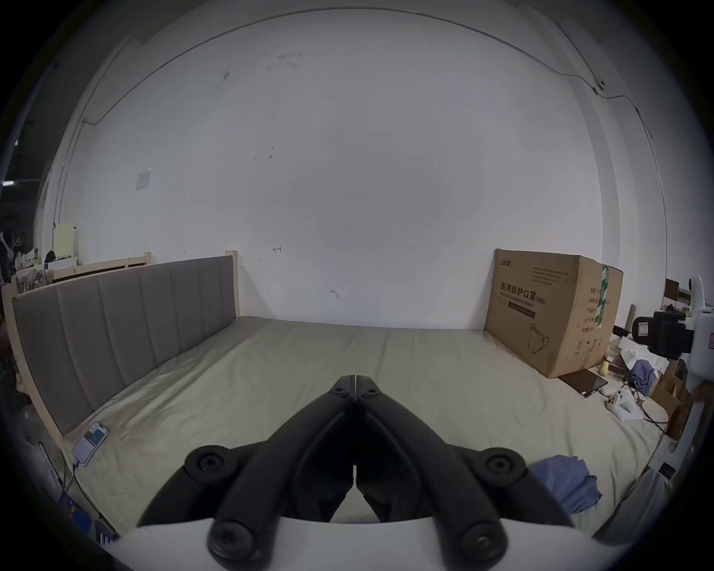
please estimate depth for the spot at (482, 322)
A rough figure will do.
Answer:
roughly 115 cm
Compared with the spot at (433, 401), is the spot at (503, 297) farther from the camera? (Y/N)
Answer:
Y
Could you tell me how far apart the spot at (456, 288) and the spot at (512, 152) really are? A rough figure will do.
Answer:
roughly 100 cm
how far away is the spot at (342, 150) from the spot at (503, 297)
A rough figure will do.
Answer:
roughly 119 cm
